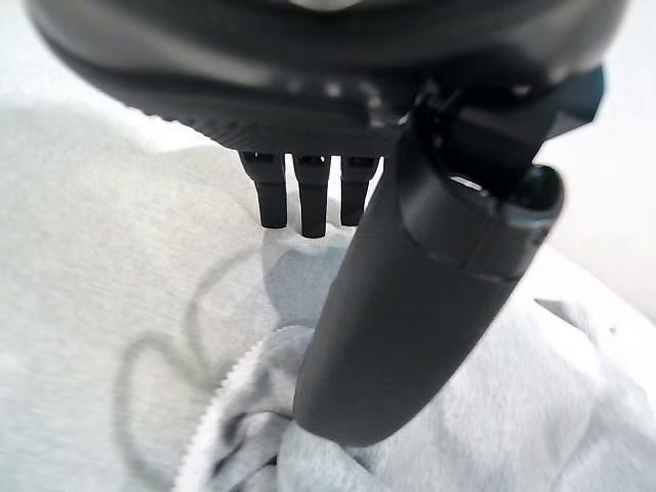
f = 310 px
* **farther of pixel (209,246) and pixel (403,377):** Pixel (209,246).
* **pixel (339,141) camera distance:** 7 centimetres.
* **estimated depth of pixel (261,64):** 5 centimetres.
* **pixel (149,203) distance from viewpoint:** 15 centimetres.
